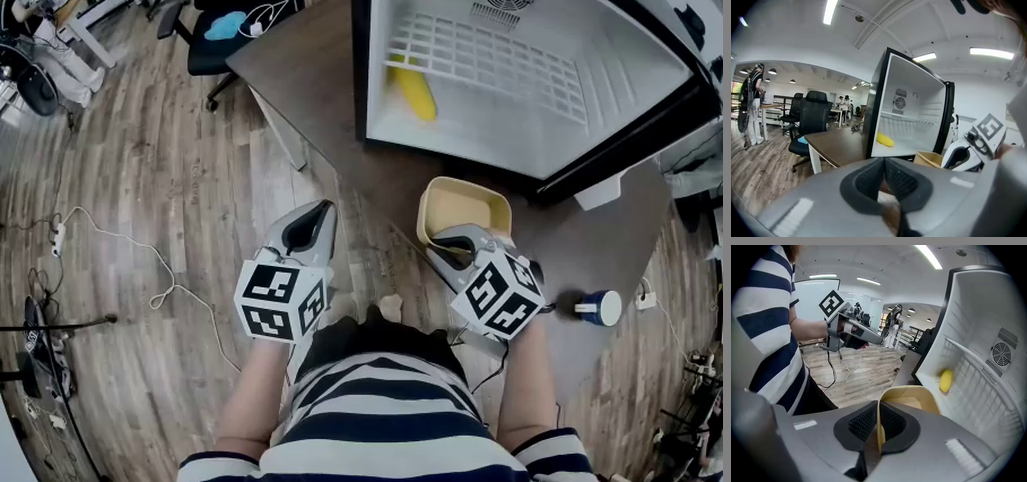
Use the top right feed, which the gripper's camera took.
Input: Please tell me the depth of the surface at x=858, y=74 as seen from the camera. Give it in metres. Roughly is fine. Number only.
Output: 2.84
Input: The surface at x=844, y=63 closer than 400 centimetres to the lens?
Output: yes
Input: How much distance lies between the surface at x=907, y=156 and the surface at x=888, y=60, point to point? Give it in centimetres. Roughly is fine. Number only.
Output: 44
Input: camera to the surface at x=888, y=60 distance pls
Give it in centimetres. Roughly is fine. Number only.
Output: 25
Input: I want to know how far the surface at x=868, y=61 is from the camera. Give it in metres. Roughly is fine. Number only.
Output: 2.88
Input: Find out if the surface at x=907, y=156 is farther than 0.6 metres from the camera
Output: no
